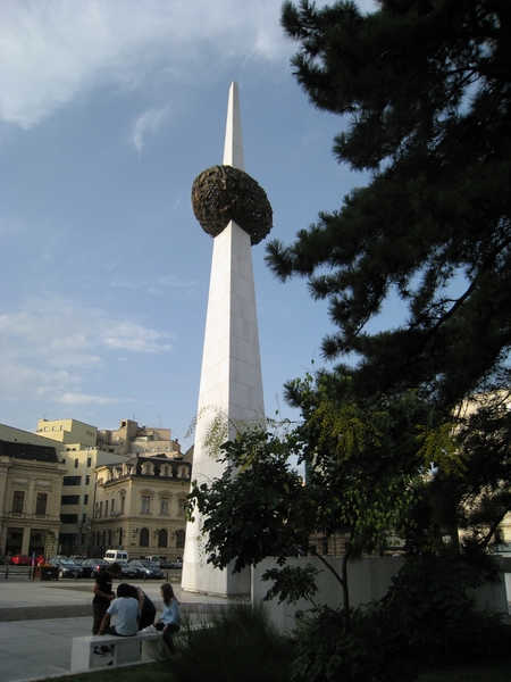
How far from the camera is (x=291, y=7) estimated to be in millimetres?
8789

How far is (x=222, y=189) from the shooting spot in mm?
21344

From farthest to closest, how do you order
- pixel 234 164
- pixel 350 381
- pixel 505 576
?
1. pixel 234 164
2. pixel 505 576
3. pixel 350 381

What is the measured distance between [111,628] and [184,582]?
35.2ft

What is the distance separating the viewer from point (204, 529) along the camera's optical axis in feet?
20.0

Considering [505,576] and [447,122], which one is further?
[505,576]

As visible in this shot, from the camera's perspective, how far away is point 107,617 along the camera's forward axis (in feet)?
28.3

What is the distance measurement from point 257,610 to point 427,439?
13.7 ft

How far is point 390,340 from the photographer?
9.28 metres

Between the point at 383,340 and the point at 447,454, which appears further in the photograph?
the point at 383,340

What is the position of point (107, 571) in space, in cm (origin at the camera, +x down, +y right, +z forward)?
(373, -240, 994)

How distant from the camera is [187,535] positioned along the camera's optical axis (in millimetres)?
19438

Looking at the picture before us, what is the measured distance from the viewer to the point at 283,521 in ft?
21.0

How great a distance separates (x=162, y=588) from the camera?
880cm

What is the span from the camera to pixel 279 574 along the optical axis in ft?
20.1

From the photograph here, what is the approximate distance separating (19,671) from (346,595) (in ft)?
15.0

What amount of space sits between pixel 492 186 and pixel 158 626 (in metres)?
7.37

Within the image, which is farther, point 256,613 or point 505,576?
point 505,576

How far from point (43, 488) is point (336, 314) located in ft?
220

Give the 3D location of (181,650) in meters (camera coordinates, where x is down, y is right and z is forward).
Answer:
(3.35, -0.81, 6.64)

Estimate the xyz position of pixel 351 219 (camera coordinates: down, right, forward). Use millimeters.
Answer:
(-1648, 1307, 8352)

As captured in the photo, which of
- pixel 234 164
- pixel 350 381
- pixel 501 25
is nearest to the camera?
pixel 350 381

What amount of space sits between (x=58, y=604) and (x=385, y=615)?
12.4 metres
